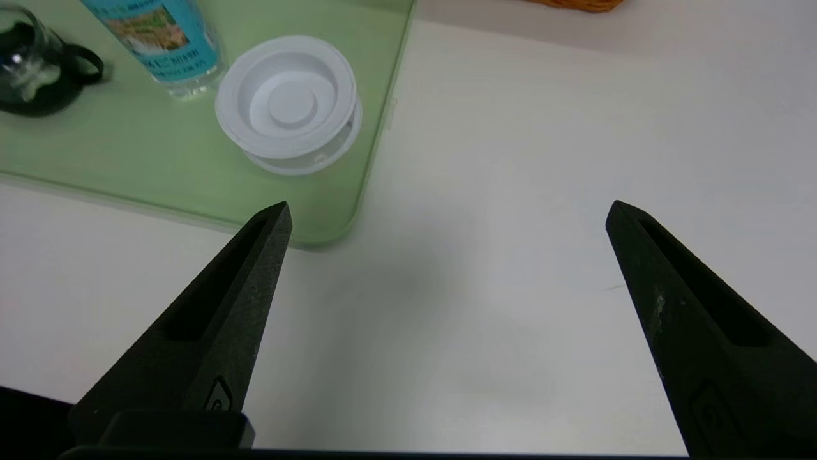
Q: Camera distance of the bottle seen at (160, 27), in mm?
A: 277 millimeters
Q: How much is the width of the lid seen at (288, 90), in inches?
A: 4.1 inches
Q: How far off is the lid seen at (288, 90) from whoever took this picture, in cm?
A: 32.3 centimeters
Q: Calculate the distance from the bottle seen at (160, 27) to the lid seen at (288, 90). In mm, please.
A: 90 millimeters
